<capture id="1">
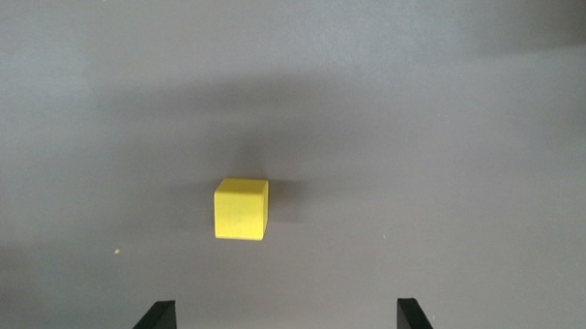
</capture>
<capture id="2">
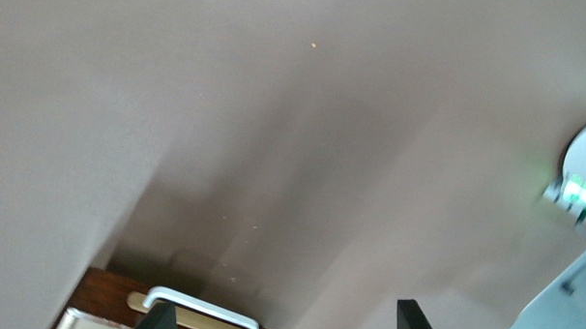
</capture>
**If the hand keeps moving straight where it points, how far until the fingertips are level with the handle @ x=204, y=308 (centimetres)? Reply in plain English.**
34.0cm from the fingertips.

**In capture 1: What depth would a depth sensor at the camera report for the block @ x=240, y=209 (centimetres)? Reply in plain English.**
I'd say 37.2cm.

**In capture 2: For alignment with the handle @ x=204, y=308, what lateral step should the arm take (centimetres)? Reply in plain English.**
Should be 13.6cm to the left.

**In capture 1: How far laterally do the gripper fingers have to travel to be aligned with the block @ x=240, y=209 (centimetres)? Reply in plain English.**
5.8cm to the left to line up with the block @ x=240, y=209.

